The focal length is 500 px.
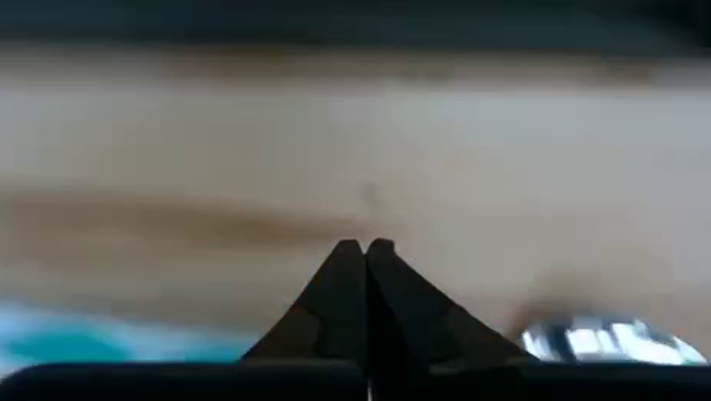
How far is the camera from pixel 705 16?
0.126m

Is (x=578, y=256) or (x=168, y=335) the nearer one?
(x=168, y=335)

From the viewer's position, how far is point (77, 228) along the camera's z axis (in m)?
0.110

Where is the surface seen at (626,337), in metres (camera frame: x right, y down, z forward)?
(0.080, 0.041, 0.156)

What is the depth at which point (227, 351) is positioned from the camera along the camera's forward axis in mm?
123

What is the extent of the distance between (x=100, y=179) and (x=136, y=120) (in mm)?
16

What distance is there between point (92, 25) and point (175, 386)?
0.088 metres

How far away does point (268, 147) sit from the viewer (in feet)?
0.388

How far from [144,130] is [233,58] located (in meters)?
0.026

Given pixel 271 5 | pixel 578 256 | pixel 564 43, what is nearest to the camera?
pixel 271 5

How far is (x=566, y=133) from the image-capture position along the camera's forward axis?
5.44 inches

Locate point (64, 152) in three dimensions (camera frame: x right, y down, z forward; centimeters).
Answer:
(-6.6, -1.1, 10.6)

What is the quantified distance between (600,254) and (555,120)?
4.2cm

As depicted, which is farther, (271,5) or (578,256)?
(578,256)

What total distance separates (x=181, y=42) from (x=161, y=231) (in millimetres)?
44

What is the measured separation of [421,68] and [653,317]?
10.5 cm

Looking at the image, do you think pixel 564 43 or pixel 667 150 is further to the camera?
pixel 667 150

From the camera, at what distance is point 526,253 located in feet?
0.465

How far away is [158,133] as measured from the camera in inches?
4.37

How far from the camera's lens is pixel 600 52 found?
0.129m

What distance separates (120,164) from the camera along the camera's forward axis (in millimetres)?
110

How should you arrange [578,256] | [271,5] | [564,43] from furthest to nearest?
[578,256] > [564,43] > [271,5]

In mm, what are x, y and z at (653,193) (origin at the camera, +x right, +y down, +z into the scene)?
(85, -2, 149)
